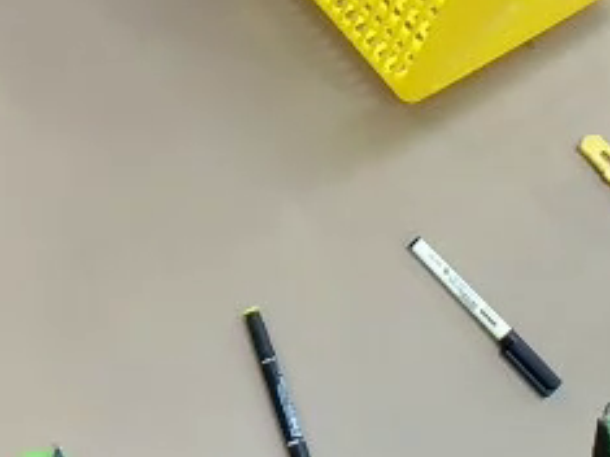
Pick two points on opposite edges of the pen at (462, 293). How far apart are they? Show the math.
Real span: about 13.7 cm
Edges: (413, 240), (552, 391)
Span in pixels = sqrt((552 - 413)^2 + (391 - 240)^2) = 205 px
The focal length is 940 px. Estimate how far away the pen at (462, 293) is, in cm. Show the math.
Distance from the camera = focal length * real span / span in pixels = 940 * 13.7 / 205 = 62.8 cm
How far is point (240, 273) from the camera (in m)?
0.580
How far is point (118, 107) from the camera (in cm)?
61.8
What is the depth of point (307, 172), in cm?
63.2
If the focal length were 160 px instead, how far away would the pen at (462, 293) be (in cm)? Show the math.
Distance from the camera = focal length * real span / span in pixels = 160 * 13.7 / 205 = 10.7 cm
